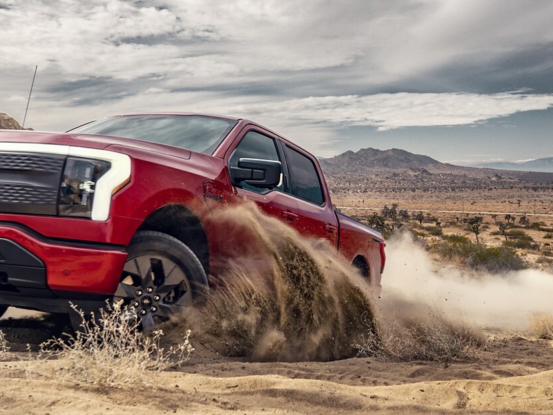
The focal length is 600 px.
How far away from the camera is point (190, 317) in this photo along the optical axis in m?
4.10

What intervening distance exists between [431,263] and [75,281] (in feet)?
64.0

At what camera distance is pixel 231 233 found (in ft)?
15.2

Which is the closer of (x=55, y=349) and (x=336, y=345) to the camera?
(x=55, y=349)

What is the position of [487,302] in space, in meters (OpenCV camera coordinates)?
(5.26, 2.36, 14.94)

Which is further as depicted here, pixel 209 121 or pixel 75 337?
pixel 209 121

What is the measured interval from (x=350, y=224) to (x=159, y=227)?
3.35 metres

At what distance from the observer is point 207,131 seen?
5190 mm

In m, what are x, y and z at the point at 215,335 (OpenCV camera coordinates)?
(-0.44, 0.92, 4.39)

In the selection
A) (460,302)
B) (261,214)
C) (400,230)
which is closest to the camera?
(261,214)

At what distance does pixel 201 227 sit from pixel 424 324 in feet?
8.26

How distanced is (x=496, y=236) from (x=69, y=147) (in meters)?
32.3

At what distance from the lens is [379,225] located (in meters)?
29.2

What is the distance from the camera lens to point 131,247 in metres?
3.80

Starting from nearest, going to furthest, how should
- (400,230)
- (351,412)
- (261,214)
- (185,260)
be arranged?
(351,412) < (185,260) < (261,214) < (400,230)

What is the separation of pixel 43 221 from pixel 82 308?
572 mm

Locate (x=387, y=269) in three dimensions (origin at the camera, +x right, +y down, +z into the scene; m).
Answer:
(3.56, 1.98, 19.15)

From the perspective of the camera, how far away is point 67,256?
3566mm

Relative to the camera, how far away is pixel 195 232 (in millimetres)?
4443

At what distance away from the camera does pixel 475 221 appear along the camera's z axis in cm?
3644

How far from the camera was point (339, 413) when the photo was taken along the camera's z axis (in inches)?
125

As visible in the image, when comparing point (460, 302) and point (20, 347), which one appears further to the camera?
point (460, 302)

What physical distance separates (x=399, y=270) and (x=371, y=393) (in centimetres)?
1596
